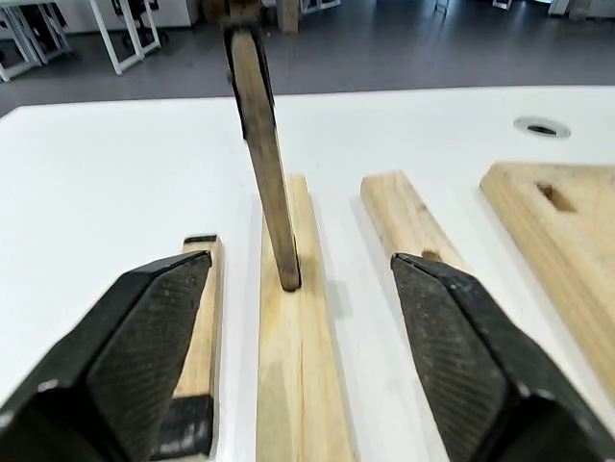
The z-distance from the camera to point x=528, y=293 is 0.18 m.
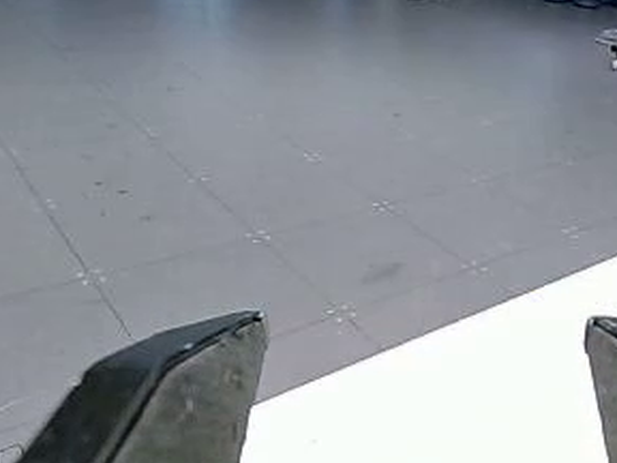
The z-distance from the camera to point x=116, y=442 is 0.07 m.
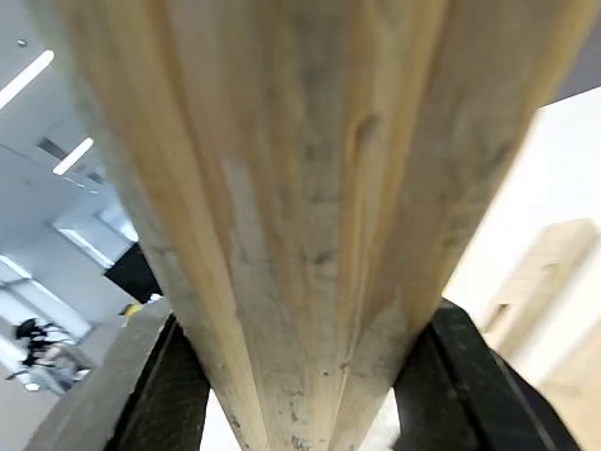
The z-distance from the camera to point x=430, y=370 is 0.06 m.
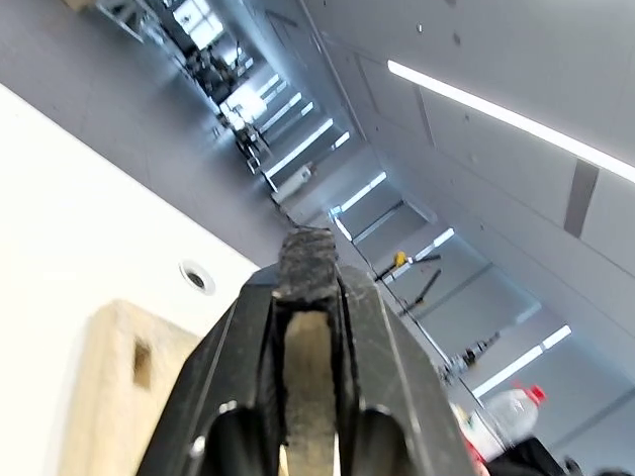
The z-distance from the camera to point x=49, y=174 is 0.28 m.
